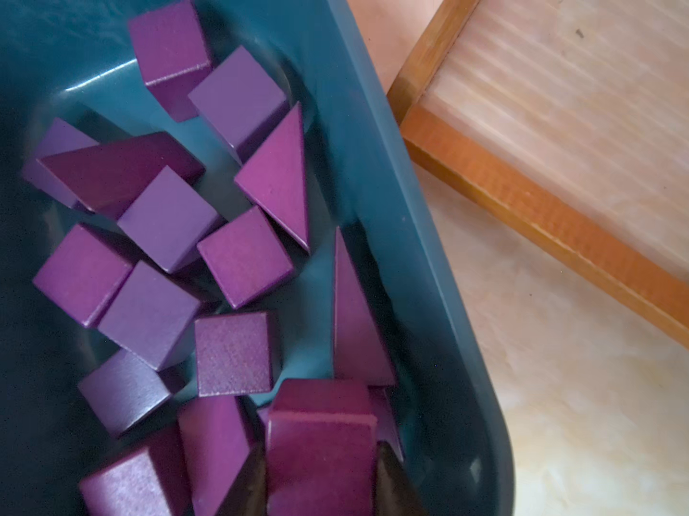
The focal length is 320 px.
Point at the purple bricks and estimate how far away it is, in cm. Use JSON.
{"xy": [162, 219], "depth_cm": 13.1}
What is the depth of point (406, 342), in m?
0.135
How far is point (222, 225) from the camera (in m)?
0.136
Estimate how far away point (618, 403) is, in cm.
15.7
